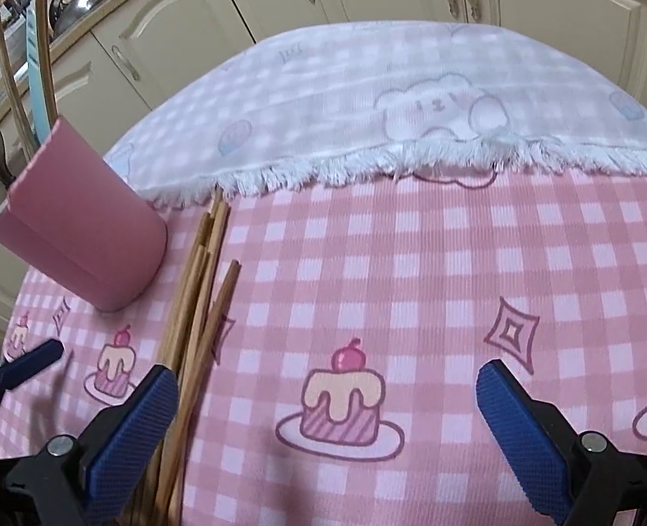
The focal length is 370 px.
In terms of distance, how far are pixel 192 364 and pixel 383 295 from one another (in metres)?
0.100

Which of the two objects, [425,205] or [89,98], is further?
[89,98]

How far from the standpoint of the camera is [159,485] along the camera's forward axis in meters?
0.149

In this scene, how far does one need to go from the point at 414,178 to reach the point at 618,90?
0.543 feet

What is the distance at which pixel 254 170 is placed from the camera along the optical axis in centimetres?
23.0

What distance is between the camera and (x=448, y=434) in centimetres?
12.9

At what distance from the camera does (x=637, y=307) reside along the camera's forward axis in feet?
0.396

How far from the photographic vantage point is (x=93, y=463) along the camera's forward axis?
0.208 feet

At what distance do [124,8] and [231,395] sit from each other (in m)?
1.111

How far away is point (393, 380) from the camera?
0.148 meters

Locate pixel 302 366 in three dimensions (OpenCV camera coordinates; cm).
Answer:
(-0.9, 4.6, 16.3)

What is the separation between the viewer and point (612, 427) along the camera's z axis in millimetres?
104

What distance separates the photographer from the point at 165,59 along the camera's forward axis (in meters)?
0.950

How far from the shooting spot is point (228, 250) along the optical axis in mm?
211

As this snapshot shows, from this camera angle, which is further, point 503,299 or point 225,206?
point 225,206

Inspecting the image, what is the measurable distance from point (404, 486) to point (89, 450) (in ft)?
0.367

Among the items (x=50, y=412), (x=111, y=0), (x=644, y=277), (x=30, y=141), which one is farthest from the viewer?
(x=111, y=0)

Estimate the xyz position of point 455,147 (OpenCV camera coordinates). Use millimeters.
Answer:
(70, -62, 185)

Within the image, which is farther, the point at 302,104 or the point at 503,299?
the point at 302,104

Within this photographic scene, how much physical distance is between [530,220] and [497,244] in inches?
0.87

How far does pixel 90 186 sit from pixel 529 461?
22.3cm

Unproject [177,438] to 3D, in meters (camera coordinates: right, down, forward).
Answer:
(-0.071, 0.085, 0.158)

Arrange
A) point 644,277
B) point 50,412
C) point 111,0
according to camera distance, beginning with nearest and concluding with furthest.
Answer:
point 644,277 < point 50,412 < point 111,0
